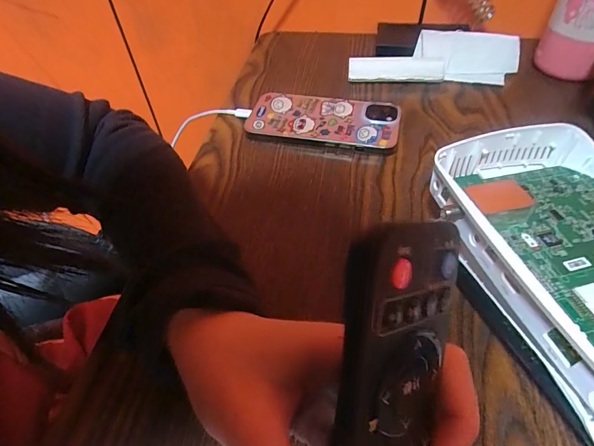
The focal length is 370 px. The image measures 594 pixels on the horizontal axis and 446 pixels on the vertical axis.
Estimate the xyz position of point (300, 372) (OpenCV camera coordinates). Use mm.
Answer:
(1, 53, 131)

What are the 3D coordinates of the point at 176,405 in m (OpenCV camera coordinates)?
(-0.066, 0.099, 0.199)

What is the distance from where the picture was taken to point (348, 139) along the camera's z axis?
32.2cm

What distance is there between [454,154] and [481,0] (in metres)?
0.249

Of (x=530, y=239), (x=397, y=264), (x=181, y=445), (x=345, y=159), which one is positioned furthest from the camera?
(x=345, y=159)

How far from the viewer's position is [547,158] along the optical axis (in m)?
0.263

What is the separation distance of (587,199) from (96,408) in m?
0.326

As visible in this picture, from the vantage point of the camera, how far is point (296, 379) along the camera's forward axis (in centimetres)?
12.9

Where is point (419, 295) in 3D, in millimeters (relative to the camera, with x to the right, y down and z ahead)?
(35, 20, 103)

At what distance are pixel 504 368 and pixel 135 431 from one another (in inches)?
8.05

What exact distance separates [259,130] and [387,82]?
155mm

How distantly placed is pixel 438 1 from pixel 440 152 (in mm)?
264

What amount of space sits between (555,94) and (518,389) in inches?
12.62

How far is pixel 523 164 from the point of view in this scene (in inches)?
10.48

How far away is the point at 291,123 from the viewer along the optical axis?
0.341m

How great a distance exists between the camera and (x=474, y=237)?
0.214m

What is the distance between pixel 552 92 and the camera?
1.237 ft

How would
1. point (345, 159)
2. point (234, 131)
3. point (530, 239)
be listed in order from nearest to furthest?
point (530, 239) → point (345, 159) → point (234, 131)

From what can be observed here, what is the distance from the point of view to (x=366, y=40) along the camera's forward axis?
0.472 meters

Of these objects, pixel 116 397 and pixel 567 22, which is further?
pixel 567 22

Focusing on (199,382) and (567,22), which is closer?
(199,382)

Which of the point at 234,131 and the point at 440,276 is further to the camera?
the point at 234,131

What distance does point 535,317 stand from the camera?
0.595 ft
